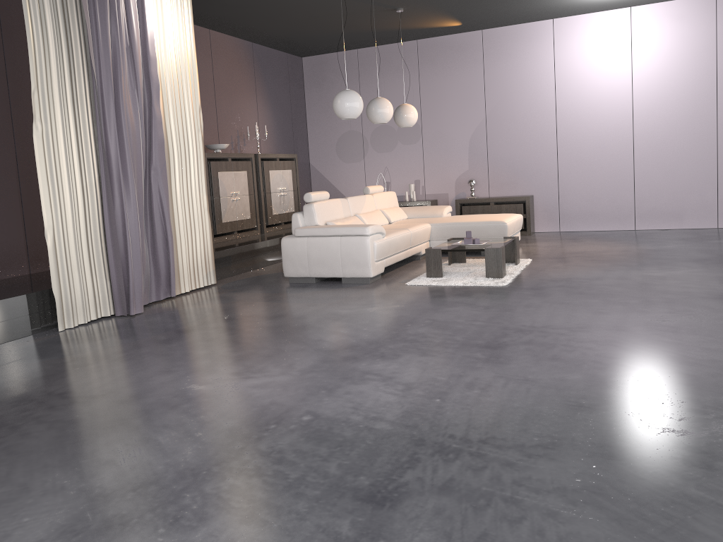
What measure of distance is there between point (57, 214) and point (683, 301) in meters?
4.44

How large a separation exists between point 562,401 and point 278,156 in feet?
22.4

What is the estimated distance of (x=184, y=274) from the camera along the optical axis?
5.81 m

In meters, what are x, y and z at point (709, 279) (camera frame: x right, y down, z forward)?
(2.75, 0.31, 4.95)

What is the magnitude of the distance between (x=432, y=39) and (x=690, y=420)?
803 centimetres

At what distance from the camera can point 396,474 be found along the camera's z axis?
2058 mm

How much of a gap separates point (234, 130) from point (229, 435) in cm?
661

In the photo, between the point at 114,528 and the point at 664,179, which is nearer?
the point at 114,528

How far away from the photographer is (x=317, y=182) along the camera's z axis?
34.5 feet

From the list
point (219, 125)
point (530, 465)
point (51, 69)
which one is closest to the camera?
point (530, 465)

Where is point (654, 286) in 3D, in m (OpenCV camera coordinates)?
(2.24, 0.36, 4.79)

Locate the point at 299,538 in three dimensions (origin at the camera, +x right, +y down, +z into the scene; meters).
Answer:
(-0.17, 0.82, 1.73)

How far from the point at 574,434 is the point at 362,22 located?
700cm

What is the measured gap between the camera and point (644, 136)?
8.46 m

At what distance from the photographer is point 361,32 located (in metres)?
8.80

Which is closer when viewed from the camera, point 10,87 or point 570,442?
point 570,442

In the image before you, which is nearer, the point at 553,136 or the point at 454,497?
the point at 454,497

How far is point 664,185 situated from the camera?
844 cm

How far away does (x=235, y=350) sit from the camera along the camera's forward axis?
3.73 metres

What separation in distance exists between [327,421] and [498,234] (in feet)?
15.8

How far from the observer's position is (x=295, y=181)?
9.25 m

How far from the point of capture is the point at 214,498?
1.98 meters

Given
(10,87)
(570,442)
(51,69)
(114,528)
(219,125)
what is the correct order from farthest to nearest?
(219,125) → (10,87) → (51,69) → (570,442) → (114,528)
